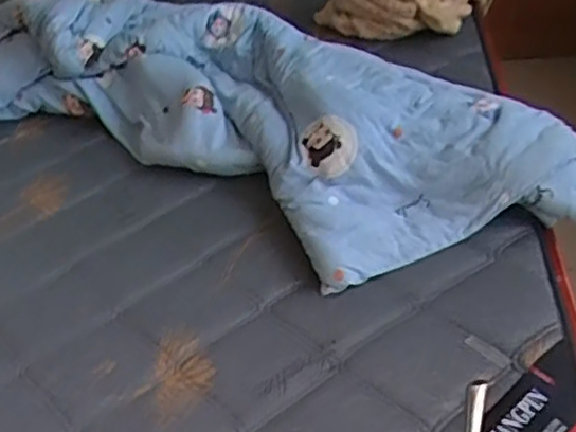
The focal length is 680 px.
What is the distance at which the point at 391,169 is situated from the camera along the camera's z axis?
131.2 centimetres

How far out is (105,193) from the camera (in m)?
1.461

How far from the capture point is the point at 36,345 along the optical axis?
3.651 ft

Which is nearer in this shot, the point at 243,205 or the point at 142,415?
the point at 142,415

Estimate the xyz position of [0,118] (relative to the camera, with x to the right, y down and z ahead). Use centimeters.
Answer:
(-71.6, -24.4, 166.4)

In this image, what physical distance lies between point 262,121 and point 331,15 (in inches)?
23.14

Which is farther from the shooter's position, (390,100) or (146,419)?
(390,100)

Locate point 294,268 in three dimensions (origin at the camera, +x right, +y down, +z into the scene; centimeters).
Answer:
(1.2, 9.2, 120.7)

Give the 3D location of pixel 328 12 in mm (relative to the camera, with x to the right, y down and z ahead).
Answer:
(114, -570, 1909)

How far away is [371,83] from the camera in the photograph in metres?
1.442

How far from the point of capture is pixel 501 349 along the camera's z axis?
1.053m

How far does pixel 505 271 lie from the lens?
1.196 metres

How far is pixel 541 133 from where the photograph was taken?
1236mm

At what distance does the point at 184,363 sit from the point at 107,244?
364 millimetres

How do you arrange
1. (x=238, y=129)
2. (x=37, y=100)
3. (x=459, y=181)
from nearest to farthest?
(x=459, y=181) < (x=238, y=129) < (x=37, y=100)

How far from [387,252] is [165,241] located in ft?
1.442

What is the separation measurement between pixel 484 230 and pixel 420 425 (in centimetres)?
40.2

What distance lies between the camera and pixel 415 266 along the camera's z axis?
1189 mm

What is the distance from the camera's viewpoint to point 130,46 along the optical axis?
1.632 m

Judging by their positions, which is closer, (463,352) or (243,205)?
(463,352)

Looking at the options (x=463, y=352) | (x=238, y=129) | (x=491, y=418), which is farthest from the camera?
(x=238, y=129)

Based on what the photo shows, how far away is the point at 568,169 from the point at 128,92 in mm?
992

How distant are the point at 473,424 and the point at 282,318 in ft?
1.354
